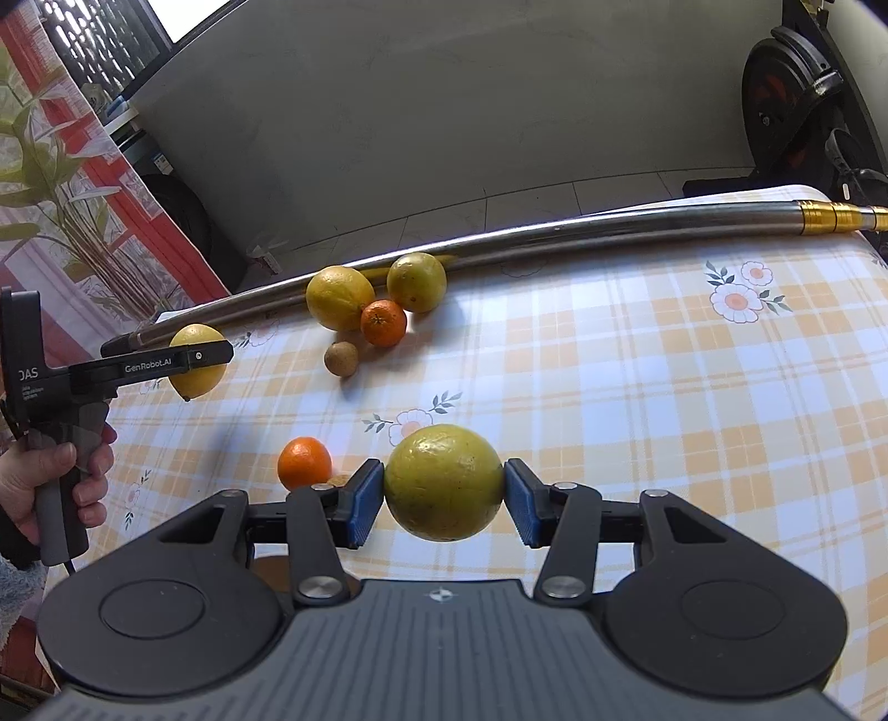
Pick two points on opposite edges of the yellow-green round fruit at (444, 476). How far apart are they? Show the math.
True size ≈ 4.0 cm
Edges: (444, 424), (444, 542)
Apparent size = 542 - 424 = 118 px
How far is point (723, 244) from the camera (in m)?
0.259
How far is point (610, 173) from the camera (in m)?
1.164
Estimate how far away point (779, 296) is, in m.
0.215
